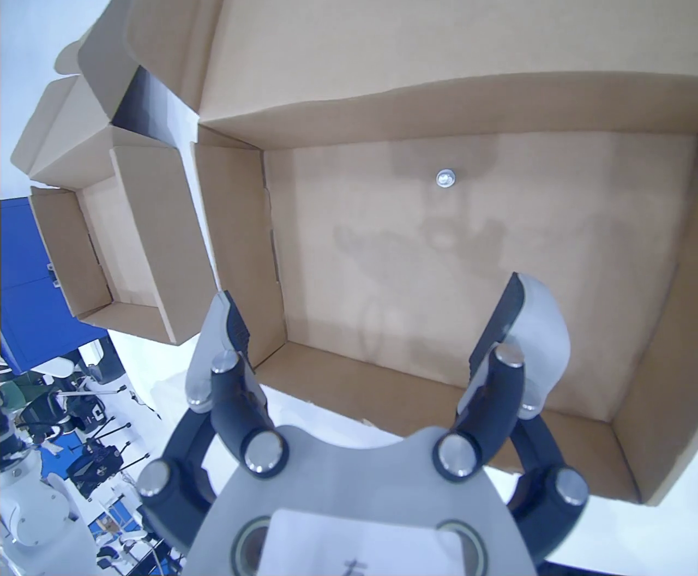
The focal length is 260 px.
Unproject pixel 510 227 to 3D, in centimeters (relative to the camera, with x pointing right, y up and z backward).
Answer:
(10.4, 3.1, -17.7)

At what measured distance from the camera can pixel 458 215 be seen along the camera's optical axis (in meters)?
0.188

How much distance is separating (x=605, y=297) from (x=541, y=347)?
13.4 cm

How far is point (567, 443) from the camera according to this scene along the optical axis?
6.95 inches

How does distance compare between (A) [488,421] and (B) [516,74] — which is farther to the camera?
(B) [516,74]

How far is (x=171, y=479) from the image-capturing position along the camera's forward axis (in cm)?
6.2

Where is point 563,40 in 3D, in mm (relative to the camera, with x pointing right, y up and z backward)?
(81, 93, -97)

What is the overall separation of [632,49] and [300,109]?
0.491 feet

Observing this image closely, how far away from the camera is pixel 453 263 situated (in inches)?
7.84

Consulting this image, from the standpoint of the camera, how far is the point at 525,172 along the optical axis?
16.5 cm

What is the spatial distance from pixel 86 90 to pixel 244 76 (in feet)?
0.563

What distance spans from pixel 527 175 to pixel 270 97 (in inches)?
6.51

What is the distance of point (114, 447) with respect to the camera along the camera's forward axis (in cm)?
216.7

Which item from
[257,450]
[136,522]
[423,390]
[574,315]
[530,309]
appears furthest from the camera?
[136,522]

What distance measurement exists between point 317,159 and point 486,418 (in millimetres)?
209

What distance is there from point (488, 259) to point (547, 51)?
0.121 m

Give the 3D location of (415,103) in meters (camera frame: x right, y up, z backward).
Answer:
(0.030, 0.089, -0.135)

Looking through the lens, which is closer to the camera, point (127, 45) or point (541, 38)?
point (541, 38)

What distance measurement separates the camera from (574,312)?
17.7 cm

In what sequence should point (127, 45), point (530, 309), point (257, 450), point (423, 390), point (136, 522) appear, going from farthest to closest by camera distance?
1. point (136, 522)
2. point (423, 390)
3. point (127, 45)
4. point (530, 309)
5. point (257, 450)

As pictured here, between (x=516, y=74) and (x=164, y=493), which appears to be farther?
(x=516, y=74)

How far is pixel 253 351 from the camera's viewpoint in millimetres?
250

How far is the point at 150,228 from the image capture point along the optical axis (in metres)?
0.252
